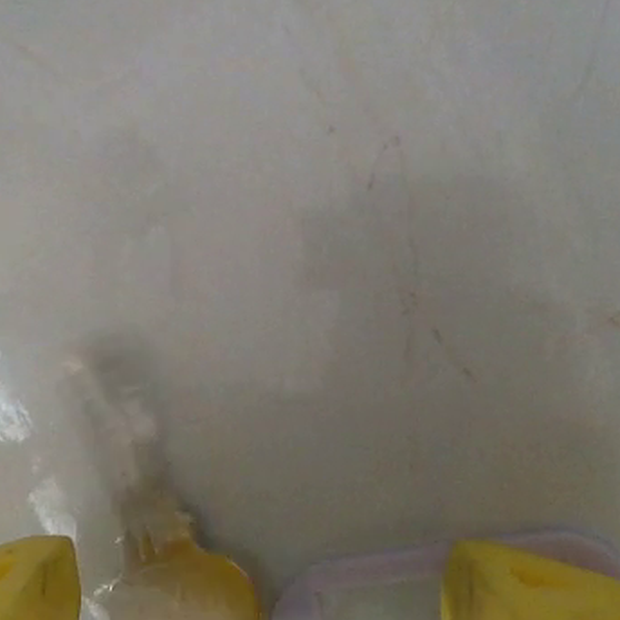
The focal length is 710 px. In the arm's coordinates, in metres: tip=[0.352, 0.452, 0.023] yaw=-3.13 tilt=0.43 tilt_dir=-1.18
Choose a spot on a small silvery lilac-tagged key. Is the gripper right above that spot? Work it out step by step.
Small silvery lilac-tagged key: pixel (152, 579)
Where the gripper would land: (266, 554)
Error right in the image ≈ -0.015 m
Error up in the image ≈ -0.003 m
Image right, in the arm's axes = (cos(yaw), sin(yaw)) = (cos(-3.13), sin(-3.13)) = (-1.000, -0.012)
Image up, in the arm's axes = (-sin(yaw), cos(yaw)) = (0.012, -1.000)
Move = error right × image right + error up × image up = -0.015 × (-1.000, -0.012) + (-0.003) × (0.012, -1.000) = (0.015, 0.003) m
Goal = tip + move = (0.352, 0.452) + (0.015, 0.003) = (0.367, 0.455) m
Length of the move = √(0.015² + 0.003²) = 0.015 m
Lined up (within 0.02 m)? 0.015 < 0.02, so yes
